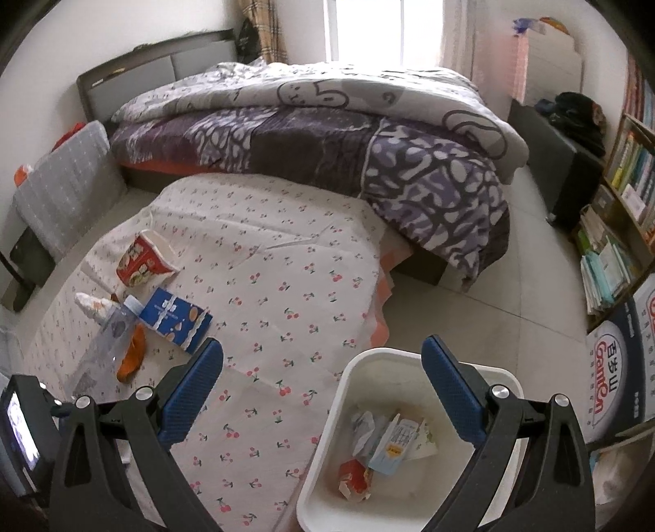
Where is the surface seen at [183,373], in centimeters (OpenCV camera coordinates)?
(-5.1, 3.8, 7.8)

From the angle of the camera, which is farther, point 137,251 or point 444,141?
point 444,141

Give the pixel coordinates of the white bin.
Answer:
(446,487)

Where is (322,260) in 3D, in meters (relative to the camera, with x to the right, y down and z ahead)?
(0.001, -0.014, 0.337)

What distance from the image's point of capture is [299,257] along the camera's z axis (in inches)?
13.47

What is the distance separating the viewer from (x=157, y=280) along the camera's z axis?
13.24 inches

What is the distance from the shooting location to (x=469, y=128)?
0.39 meters

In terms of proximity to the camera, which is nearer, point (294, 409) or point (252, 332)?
point (294, 409)

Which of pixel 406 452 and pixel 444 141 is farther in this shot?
pixel 444 141

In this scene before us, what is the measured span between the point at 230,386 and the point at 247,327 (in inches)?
2.91

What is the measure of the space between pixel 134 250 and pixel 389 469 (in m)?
0.52

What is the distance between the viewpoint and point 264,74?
1097 mm

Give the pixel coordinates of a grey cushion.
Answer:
(62, 192)

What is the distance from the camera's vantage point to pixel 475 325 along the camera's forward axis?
21.19 inches

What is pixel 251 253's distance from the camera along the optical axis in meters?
0.35

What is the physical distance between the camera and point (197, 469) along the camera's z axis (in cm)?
17.6

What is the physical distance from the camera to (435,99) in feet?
1.29

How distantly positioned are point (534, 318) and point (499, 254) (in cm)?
29.8

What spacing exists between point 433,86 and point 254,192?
2.831 feet
